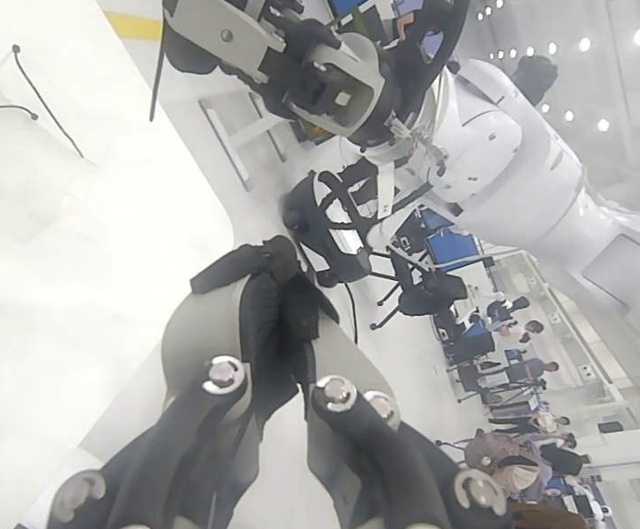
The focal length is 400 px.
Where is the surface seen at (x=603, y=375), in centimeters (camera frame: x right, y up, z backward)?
(357.7, -145.1, -530.6)

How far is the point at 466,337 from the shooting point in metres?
4.935

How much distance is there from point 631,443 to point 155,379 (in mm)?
6178

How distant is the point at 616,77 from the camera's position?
5.485 metres

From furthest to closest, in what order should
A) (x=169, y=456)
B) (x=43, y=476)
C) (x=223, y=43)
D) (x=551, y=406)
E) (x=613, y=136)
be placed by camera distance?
(x=613, y=136), (x=551, y=406), (x=43, y=476), (x=223, y=43), (x=169, y=456)

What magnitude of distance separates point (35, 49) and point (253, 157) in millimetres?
2048

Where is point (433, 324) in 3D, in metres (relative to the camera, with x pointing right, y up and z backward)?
(1.395, -0.783, -5.069)

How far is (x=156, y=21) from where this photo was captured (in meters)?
1.925

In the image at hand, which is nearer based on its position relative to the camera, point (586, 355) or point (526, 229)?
point (526, 229)

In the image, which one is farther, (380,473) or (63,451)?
(63,451)

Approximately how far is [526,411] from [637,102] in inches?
158.10

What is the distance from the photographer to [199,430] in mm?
76

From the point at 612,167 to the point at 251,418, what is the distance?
713.1 cm

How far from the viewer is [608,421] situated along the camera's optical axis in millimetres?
5070

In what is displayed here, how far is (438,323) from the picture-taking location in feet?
16.462

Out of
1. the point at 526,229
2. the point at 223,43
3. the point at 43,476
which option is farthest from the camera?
the point at 526,229

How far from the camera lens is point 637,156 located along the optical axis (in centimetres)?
556.8

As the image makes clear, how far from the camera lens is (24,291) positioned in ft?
0.894

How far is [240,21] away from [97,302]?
0.826ft

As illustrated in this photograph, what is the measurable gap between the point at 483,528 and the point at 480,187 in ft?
1.046

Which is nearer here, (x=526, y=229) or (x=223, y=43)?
(x=223, y=43)

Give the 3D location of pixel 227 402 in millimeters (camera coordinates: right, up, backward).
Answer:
(-20, -30, -83)

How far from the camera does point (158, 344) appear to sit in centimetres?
36.8
